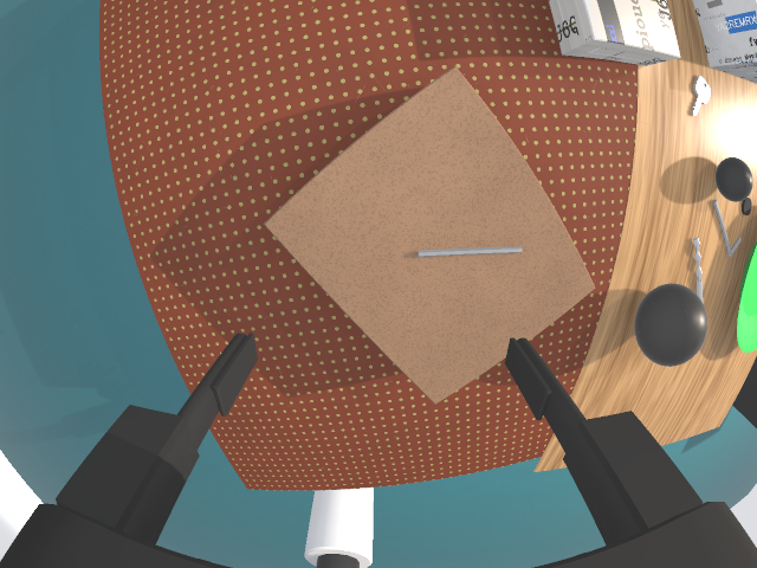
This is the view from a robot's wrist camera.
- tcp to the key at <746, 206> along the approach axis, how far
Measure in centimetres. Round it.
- About 12 centimetres.
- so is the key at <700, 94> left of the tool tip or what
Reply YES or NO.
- NO.
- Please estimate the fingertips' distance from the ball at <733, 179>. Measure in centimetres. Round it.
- About 32 centimetres.
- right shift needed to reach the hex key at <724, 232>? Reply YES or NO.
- YES.
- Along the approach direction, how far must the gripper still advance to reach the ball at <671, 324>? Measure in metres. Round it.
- About 0.07 metres.
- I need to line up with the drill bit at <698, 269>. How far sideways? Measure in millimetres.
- 293 millimetres right.
